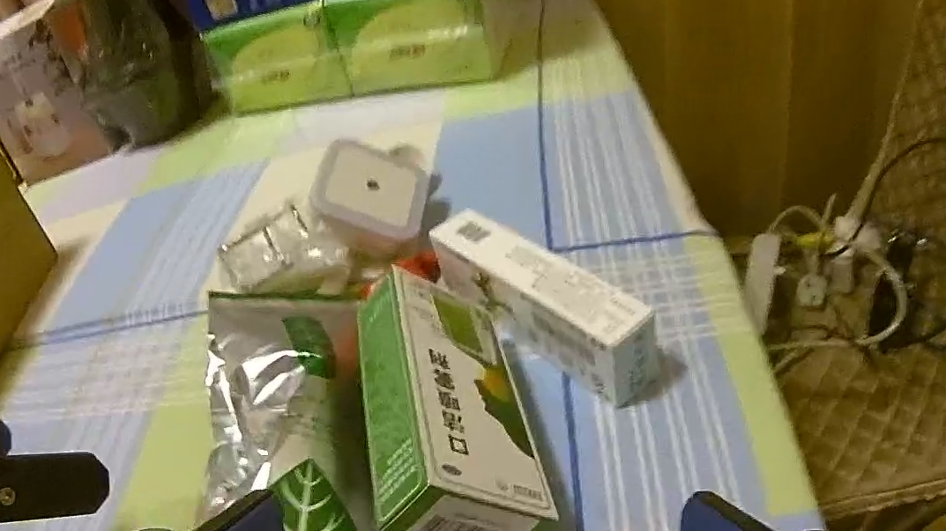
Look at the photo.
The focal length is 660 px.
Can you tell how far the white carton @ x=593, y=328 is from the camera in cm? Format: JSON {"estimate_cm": 26.0}
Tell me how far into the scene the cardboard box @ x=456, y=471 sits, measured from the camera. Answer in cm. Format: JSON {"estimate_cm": 20.6}
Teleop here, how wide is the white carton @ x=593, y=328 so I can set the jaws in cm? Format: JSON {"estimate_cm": 4.3}
